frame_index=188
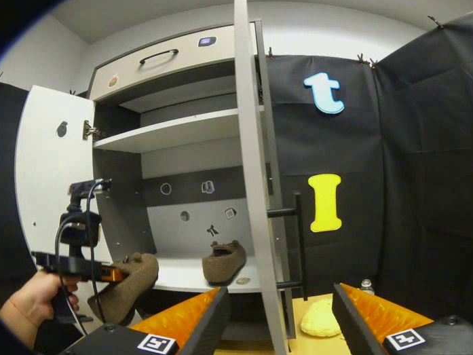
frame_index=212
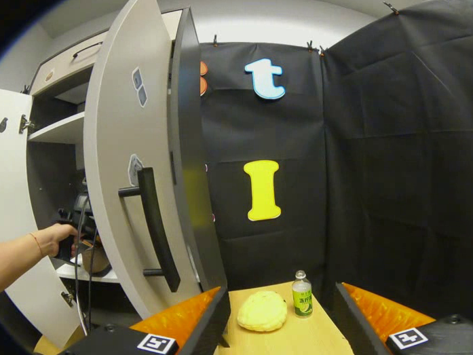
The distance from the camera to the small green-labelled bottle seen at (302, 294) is 57.8 centimetres.
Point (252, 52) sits 105.7 centimetres from the camera.
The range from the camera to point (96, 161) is 16.2 centimetres.
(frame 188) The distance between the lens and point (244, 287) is 46.8 centimetres.
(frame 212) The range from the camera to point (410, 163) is 59.1 centimetres.
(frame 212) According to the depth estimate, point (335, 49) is 92.8 centimetres from the camera.
